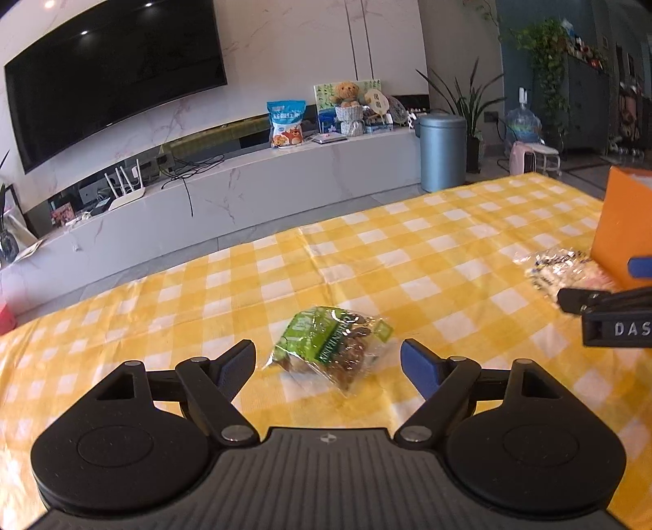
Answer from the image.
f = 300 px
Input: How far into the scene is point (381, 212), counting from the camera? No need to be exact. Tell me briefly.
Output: About 16 inches.
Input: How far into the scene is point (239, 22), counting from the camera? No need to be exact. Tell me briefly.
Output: About 43 inches.
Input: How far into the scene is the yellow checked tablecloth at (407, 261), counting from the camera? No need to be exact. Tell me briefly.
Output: About 12 inches.
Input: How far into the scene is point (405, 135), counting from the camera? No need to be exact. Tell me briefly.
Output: About 56 inches.
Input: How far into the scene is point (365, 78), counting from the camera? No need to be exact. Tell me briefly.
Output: About 57 inches.
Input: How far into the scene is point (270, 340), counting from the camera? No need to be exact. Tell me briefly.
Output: About 10 inches.
